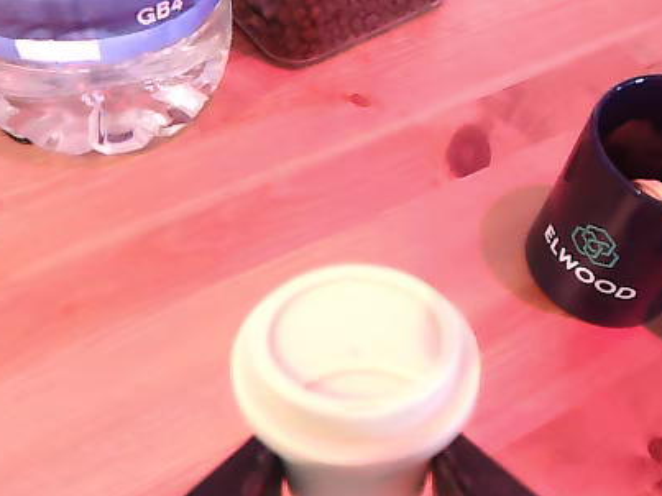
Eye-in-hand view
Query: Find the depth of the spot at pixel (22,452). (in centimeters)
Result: 31.7
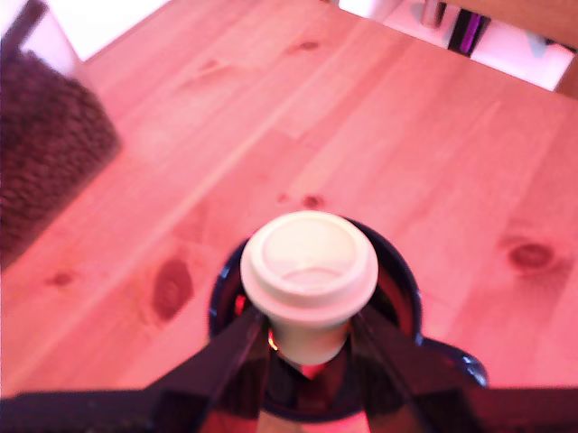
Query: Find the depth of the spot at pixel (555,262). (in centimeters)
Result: 26.0
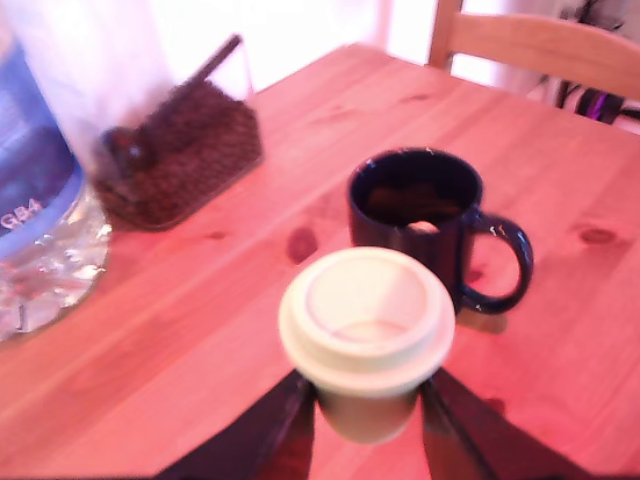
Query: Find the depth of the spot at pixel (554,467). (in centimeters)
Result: 7.7
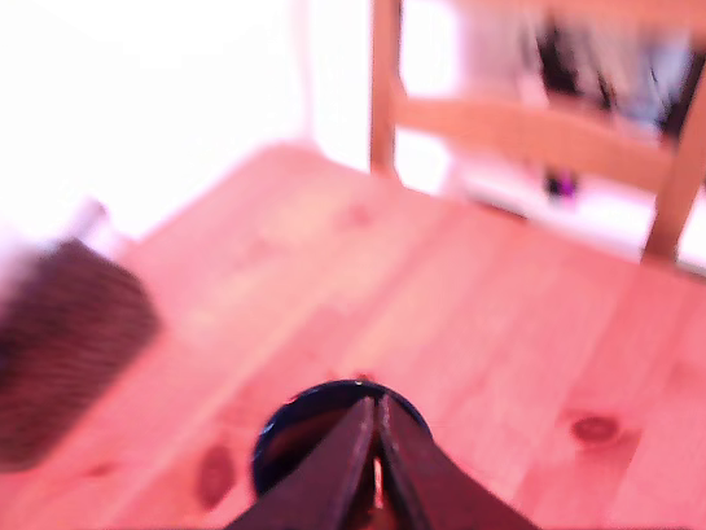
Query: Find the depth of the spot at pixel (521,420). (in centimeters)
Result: 36.4
